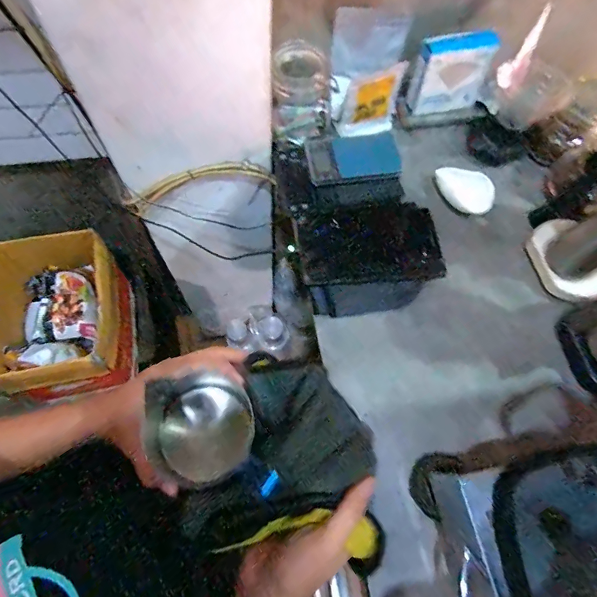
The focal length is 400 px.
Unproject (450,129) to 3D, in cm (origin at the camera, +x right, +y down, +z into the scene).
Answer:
(26.7, -29.9, 71.1)

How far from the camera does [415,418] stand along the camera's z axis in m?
0.539

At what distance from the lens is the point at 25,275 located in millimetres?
920

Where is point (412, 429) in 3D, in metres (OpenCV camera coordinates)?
(0.146, 0.169, 0.533)

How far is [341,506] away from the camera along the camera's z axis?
0.330 m

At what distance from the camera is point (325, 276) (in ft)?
1.952

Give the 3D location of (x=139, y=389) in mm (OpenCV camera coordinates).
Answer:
(-154, 88, 388)

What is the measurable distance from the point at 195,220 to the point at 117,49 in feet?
1.081

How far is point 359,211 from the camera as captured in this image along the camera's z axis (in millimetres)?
619

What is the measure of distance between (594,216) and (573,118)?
6.75 inches

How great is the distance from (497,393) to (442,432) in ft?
0.313

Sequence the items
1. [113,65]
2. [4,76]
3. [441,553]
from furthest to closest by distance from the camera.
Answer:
[4,76] → [113,65] → [441,553]

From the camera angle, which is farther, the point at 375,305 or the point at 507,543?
the point at 375,305

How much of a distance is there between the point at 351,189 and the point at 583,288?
0.357 m

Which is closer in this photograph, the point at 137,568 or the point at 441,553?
the point at 137,568

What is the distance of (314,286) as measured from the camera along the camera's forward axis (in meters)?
0.590

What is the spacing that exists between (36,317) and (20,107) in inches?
16.97

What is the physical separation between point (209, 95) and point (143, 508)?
1.842 feet

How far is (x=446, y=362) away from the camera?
562 mm

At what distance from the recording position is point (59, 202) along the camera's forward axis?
0.869 meters

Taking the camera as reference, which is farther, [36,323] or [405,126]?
[36,323]

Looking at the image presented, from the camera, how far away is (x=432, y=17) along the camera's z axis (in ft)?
2.002

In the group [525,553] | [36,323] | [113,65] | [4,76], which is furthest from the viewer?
[36,323]
